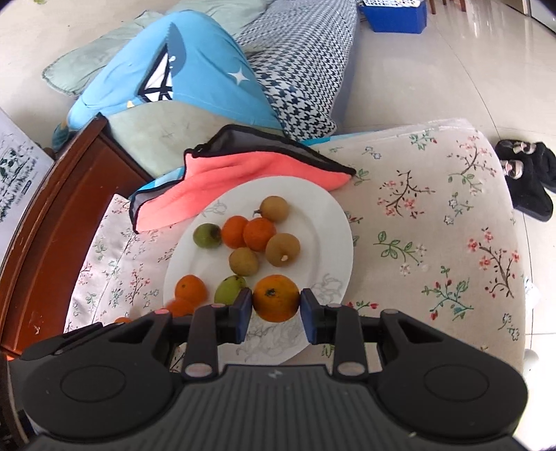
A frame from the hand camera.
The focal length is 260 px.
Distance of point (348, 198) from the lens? Maybe 24.5 centimeters.
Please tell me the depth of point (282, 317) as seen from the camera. Roughly 13.6 centimeters from the viewpoint.
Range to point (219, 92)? Roughly 29.7 centimeters.
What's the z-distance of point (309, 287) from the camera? It's roughly 20.3 centimeters from the lens.
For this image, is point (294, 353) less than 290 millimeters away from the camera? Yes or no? yes
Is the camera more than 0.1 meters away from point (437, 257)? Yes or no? yes
